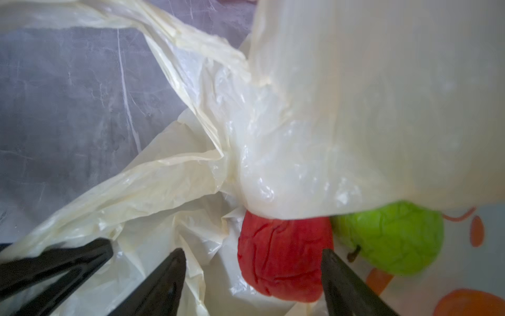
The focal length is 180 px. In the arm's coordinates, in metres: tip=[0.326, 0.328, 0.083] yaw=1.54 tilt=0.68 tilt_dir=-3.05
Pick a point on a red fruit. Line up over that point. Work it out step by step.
Red fruit: pixel (281, 247)
Going straight down, the gripper lands at: (254, 251)
Error right in the picture ≈ 0.016 m
Error up in the picture ≈ 0.003 m
Picture right, in the arm's axes = (cos(yaw), sin(yaw)) = (cos(1.54), sin(1.54)) = (0.031, 1.000)
Picture up, in the arm's axes = (-sin(yaw), cos(yaw)) = (-1.000, 0.031)
Move = error right × picture right + error up × picture up = 0.016 × (0.031, 1.000) + 0.003 × (-1.000, 0.031) = (-0.003, 0.016) m
Target = tip + move = (0.326, 0.328) + (-0.003, 0.016) = (0.323, 0.344) m
Length of the move = √((-0.003)² + 0.016²) = 0.016 m
Lined up before the move (within 0.02 m)? 0.016 < 0.02, so yes
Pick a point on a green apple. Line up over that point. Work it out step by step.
Green apple: pixel (395, 234)
Going straight down, the gripper lands at: (254, 251)
Error right in the picture ≈ 0.087 m
Error up in the picture ≈ 0.011 m
Picture right, in the arm's axes = (cos(yaw), sin(yaw)) = (cos(1.54), sin(1.54)) = (0.031, 1.000)
Picture up, in the arm's axes = (-sin(yaw), cos(yaw)) = (-1.000, 0.031)
Move = error right × picture right + error up × picture up = 0.087 × (0.031, 1.000) + 0.011 × (-1.000, 0.031) = (-0.008, 0.087) m
Target = tip + move = (0.326, 0.328) + (-0.008, 0.087) = (0.318, 0.415) m
Length of the move = √((-0.008)² + 0.087²) = 0.087 m
Lined up before the move (within 0.02 m)? 0.087 ≥ 0.02, so no
